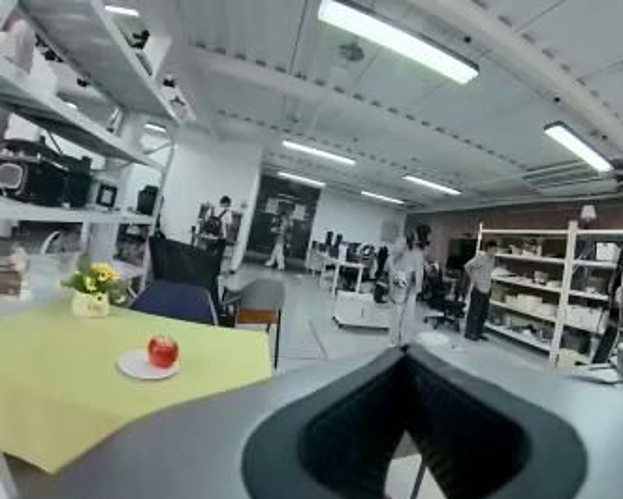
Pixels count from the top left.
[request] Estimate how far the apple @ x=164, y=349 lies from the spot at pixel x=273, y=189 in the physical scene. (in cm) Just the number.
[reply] 533.7
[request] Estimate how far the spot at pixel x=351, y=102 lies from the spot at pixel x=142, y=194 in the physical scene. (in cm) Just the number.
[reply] 501.6
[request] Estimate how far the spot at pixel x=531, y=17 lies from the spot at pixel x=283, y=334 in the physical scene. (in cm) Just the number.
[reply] 379.2
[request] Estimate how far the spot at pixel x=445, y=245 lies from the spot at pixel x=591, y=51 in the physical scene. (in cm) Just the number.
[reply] 484.4
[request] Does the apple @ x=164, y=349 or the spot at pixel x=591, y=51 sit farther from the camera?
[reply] spot at pixel x=591, y=51
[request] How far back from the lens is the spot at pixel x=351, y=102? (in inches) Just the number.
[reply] 124.6
